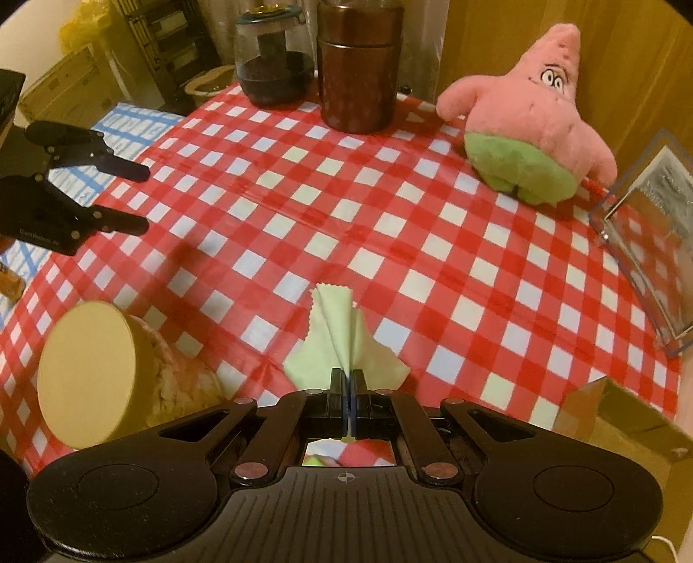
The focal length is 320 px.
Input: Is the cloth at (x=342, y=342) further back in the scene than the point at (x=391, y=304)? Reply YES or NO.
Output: NO
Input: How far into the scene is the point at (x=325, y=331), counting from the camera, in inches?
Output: roughly 6.5 in
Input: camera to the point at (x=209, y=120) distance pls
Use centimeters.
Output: roughly 43.0 cm
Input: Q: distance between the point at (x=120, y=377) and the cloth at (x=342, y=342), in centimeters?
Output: roughly 11.6 cm
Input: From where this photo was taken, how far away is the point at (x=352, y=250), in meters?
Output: roughly 0.317 m
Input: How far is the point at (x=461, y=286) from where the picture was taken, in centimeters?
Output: roughly 29.5 cm
